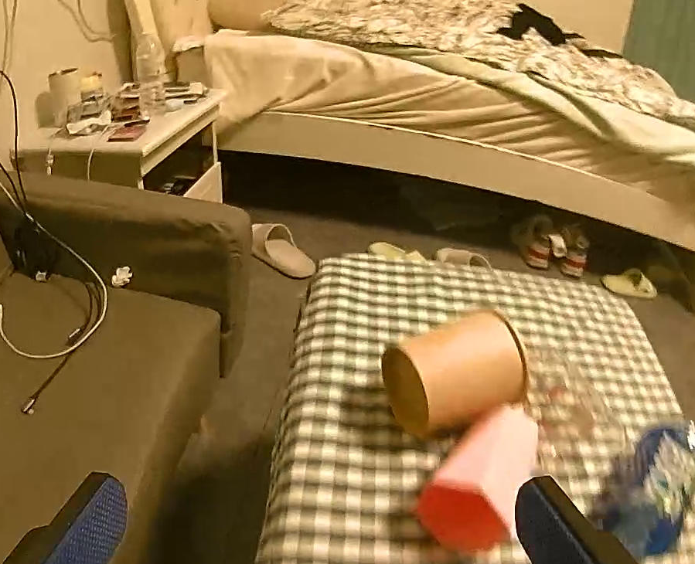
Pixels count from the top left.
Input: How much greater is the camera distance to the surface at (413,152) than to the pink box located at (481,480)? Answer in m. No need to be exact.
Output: It's 1.1 m deeper.
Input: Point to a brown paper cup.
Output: (454,372)
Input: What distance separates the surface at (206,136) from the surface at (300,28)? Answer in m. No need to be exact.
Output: Best guess: 0.5 m.
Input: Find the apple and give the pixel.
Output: I can't see the apple here.
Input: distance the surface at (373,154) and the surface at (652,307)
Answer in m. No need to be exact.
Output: 1.1 m or so.
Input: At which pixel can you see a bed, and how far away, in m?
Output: (454,86), 1.2 m
